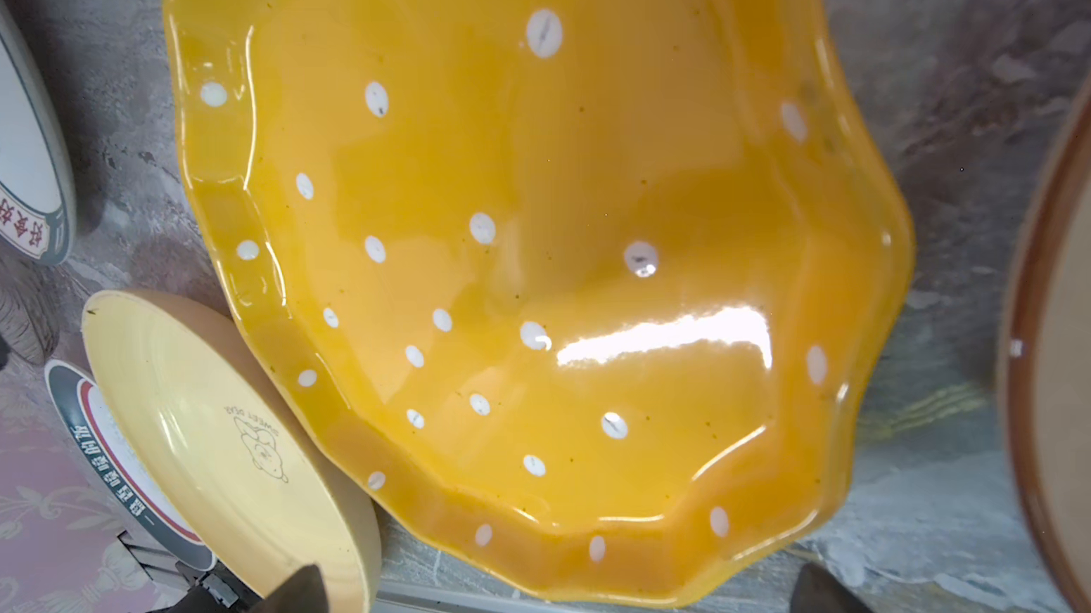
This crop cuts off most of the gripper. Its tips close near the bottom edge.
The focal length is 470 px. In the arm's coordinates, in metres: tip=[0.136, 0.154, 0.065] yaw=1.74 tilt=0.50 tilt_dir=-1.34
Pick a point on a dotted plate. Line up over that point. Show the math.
Dotted plate: at (535, 239)
Where the gripper would land: (635, 435)
Offset right in the picture: about -0.031 m
Offset up in the picture: about 0.049 m
Picture right, in the arm's axes = (cos(yaw), sin(yaw)) = (cos(1.74), sin(1.74)) = (-0.168, 0.986)
Picture up, in the arm's axes = (-sin(yaw), cos(yaw)) = (-0.986, -0.168)
Move = offset right * picture right + offset up * picture up = -0.031 * (-0.168, 0.986) + 0.049 * (-0.986, -0.168) = (-0.043, -0.039) m
Goal = tip + move = (0.136, 0.154) + (-0.043, -0.039) = (0.093, 0.115) m
Distance to move = sqrt((-0.043)^2 + (-0.039)^2) = 0.058 m
Lined up before the move (within 0.02 m)? 0.058 >= 0.02, so no
